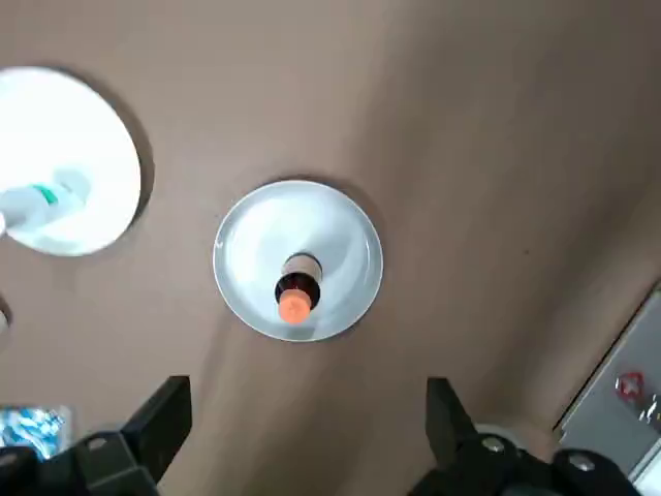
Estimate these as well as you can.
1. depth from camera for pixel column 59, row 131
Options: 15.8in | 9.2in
15.8in
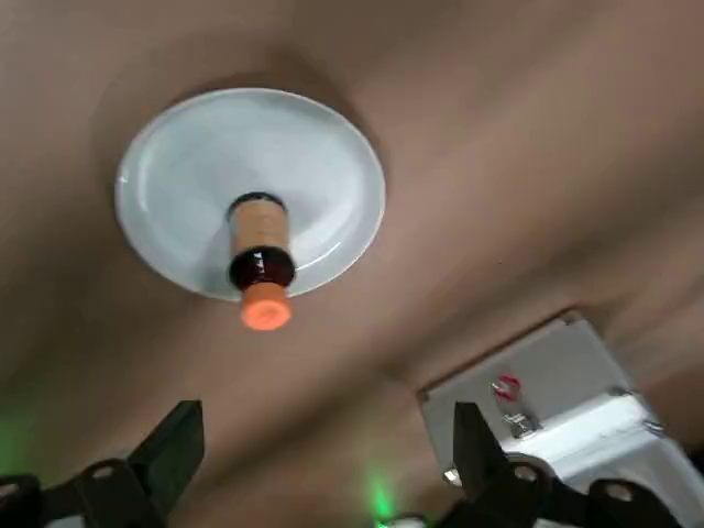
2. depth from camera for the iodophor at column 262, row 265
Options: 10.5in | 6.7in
10.5in
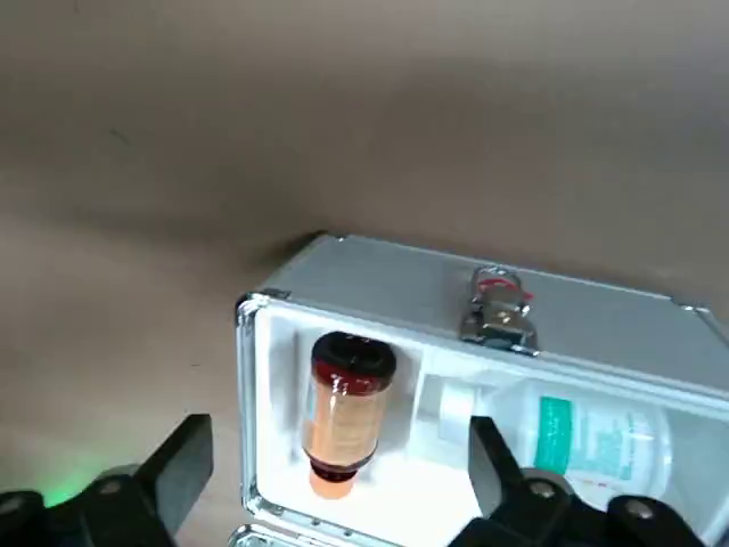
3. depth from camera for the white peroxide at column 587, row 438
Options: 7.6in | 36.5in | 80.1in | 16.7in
7.6in
